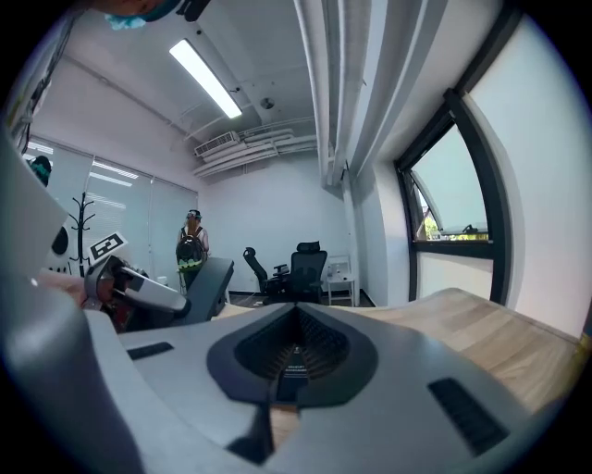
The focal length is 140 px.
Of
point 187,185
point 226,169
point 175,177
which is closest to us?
point 175,177

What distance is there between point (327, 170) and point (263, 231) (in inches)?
60.80

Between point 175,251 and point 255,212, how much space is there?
171.3cm

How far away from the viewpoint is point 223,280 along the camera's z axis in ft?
0.598

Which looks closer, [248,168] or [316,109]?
[316,109]

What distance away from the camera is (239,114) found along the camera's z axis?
144.2cm

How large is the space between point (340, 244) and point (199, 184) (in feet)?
10.696

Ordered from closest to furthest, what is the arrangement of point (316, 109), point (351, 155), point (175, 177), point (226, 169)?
point (316, 109) < point (351, 155) < point (175, 177) < point (226, 169)

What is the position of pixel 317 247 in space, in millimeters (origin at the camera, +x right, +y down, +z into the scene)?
(299, 157, 1782)

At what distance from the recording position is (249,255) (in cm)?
205.4

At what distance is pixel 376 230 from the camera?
4.693 ft

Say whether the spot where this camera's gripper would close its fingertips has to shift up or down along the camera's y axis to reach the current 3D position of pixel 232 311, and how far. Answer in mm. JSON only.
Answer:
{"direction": "down", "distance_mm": 305}

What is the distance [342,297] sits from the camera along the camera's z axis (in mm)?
2058

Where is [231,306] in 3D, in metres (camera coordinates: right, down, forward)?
(-0.318, 0.361, 0.627)

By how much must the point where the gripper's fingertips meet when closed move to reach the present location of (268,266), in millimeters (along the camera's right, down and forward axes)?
(-471, 514, 2412)

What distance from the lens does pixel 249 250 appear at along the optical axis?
6.944ft

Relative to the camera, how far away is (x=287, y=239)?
2.478m

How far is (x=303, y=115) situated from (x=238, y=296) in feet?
11.694

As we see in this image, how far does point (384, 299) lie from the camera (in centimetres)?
124.7

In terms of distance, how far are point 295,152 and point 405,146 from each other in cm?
206.8

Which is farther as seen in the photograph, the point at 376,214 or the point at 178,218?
the point at 178,218

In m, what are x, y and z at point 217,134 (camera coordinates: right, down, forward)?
(-1.596, -2.099, 2.318)

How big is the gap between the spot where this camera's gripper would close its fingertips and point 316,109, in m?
1.224

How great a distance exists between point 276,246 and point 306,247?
2.637 ft

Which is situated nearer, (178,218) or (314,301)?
(314,301)

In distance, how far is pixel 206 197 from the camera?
287.5 centimetres

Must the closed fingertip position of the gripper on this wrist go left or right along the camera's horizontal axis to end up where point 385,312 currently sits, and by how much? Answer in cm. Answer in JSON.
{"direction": "right", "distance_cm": 35.0}
